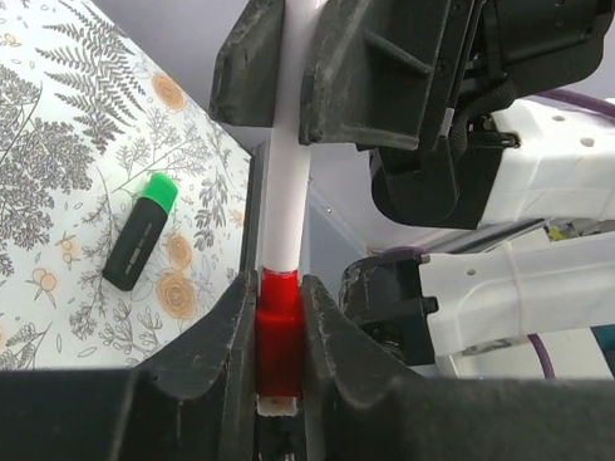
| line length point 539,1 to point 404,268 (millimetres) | 213 |
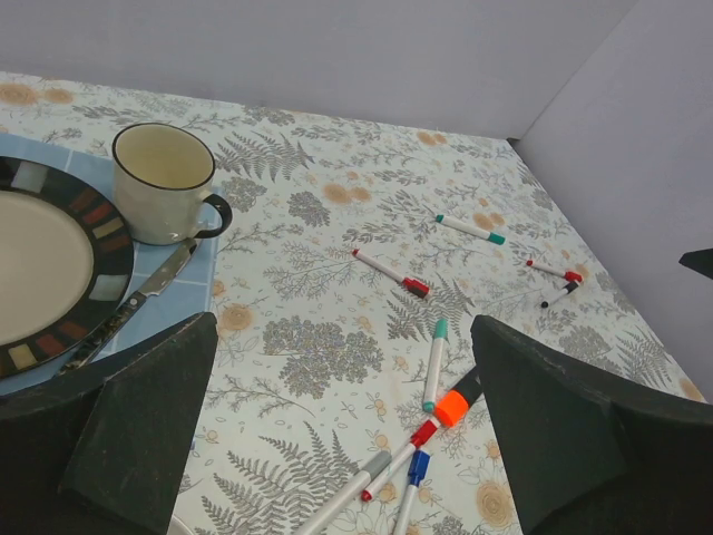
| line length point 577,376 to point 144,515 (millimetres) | 100 |
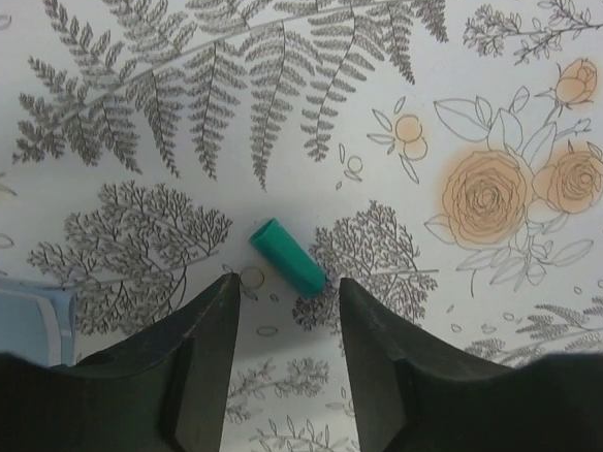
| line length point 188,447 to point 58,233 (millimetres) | 94 |
